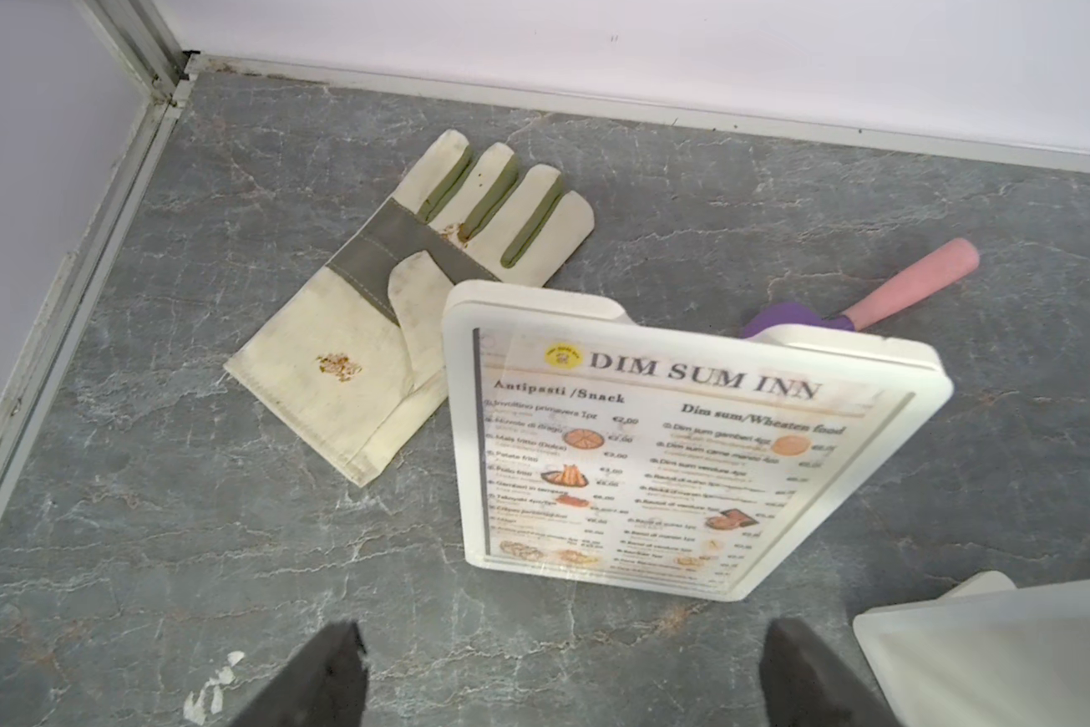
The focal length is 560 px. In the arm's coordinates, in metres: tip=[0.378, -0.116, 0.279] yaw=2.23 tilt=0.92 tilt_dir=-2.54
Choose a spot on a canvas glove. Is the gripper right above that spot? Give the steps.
Canvas glove: pixel (341, 362)
Where the gripper would land: (520, 634)
Gap right in the image ≈ -0.126 m
Gap up in the image ≈ 0.159 m
Image right, in the arm's axes = (cos(yaw), sin(yaw)) = (cos(2.23), sin(2.23)) = (-0.612, 0.790)
Image up, in the arm's axes = (-sin(yaw), cos(yaw)) = (-0.790, -0.612)
Move = gap right × image right + gap up × image up = -0.126 × (-0.612, 0.790) + 0.159 × (-0.790, -0.612) = (-0.048, -0.197) m
Target = tip + move = (0.378, -0.116) + (-0.048, -0.197) = (0.330, -0.313) m
Length of the move = √((-0.048)² + (-0.197)²) = 0.203 m
Lined up (within 0.02 m)? 0.203 ≥ 0.02, so no
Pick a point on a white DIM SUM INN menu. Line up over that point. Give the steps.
White DIM SUM INN menu: pixel (658, 456)
Where the gripper would land: (520, 634)
Gap right in the image ≈ 0.053 m
Gap up in the image ≈ 0.063 m
Image right, in the arm's axes = (cos(yaw), sin(yaw)) = (cos(2.23), sin(2.23)) = (-0.612, 0.790)
Image up, in the arm's axes = (-sin(yaw), cos(yaw)) = (-0.790, -0.612)
Move = gap right × image right + gap up × image up = 0.053 × (-0.612, 0.790) + 0.063 × (-0.790, -0.612) = (-0.082, 0.003) m
Target = tip + move = (0.378, -0.116) + (-0.082, 0.003) = (0.296, -0.113) m
Length of the move = √((-0.082)² + 0.003²) = 0.082 m
Already lined up (within 0.02 m)? 0.082 ≥ 0.02, so no
